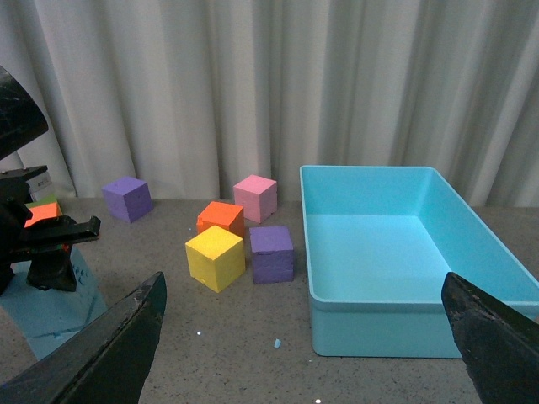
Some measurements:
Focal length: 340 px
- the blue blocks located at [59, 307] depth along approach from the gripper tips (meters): 0.155
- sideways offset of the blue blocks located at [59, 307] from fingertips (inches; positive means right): -8.5
